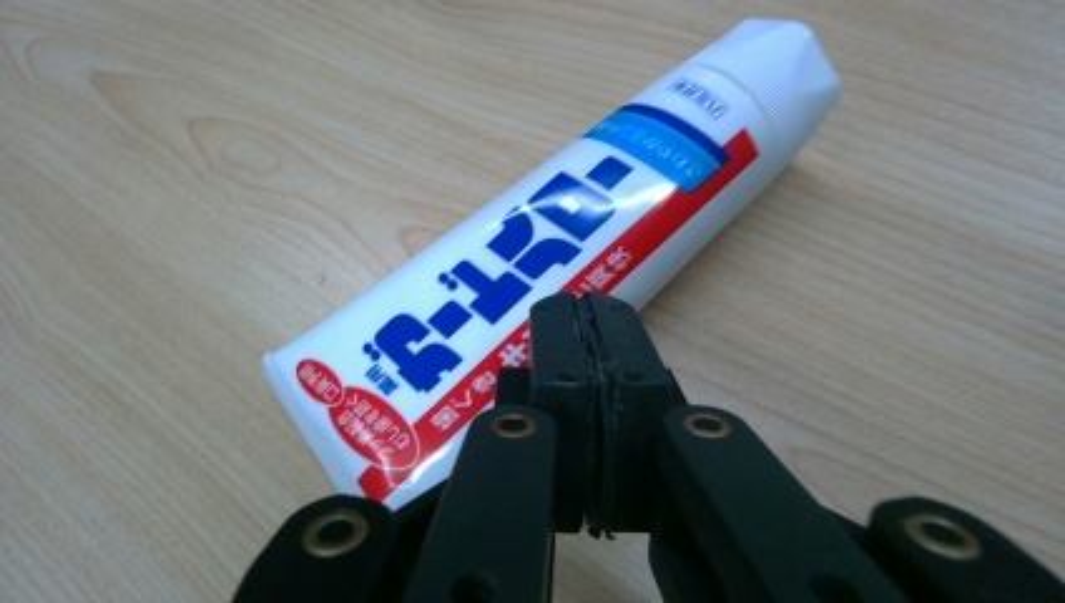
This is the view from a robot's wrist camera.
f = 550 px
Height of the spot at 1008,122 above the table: 0.0 inches
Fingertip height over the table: 1.1 inches
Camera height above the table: 5.1 inches
